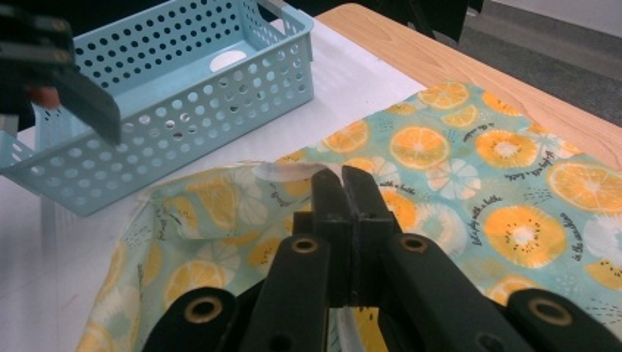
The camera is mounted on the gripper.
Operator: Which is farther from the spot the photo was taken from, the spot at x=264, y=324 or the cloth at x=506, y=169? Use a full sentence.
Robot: Between the spot at x=264, y=324 and the cloth at x=506, y=169, the greater distance from the camera belongs to the cloth at x=506, y=169.
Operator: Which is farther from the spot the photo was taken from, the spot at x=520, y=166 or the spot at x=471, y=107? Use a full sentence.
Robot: Between the spot at x=520, y=166 and the spot at x=471, y=107, the greater distance from the camera belongs to the spot at x=471, y=107.
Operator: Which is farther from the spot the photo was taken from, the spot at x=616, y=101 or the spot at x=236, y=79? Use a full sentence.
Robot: Between the spot at x=616, y=101 and the spot at x=236, y=79, the greater distance from the camera belongs to the spot at x=616, y=101.
